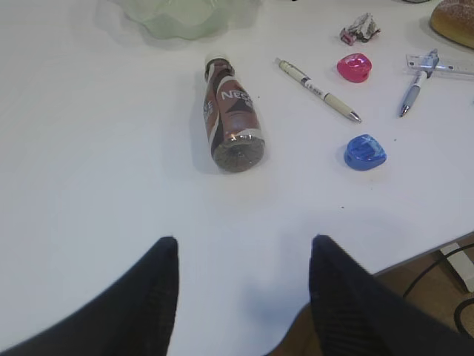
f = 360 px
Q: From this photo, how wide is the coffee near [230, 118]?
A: My estimate is 56 millimetres.
